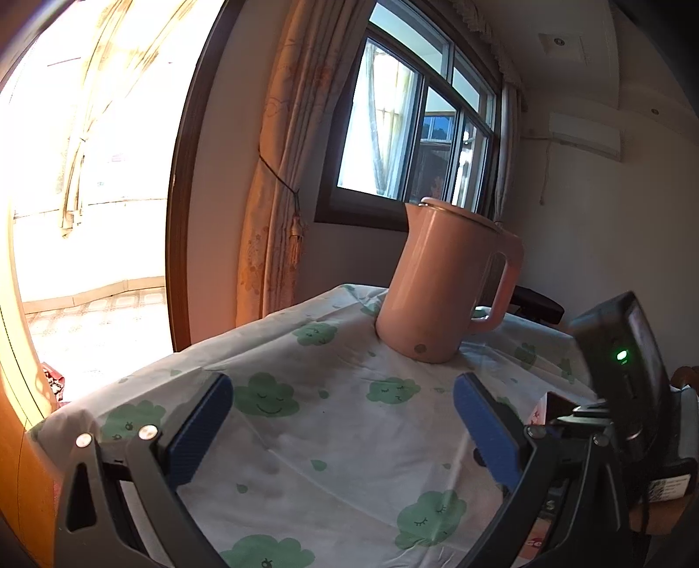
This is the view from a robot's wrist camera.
| line length the tablecloth seen at (332, 437) to the spot at (453, 383) (cm) | 18 |
| the tablecloth seen at (332, 437) z-depth (cm) | 21 |
| the spot at (356, 209) / the spot at (455, 426) distance (cm) | 105 |
| front-most of the spot at (200, 405), the spot at (238, 232) | spot at (200, 405) |
| the spot at (356, 209) range from camera (cm) | 115 |
| the spot at (453, 383) distance from viewpoint (cm) | 31 |
| the spot at (552, 321) to the spot at (299, 240) depth separation (cm) | 79 |
| depth at the spot at (455, 426) (cm) | 24 |
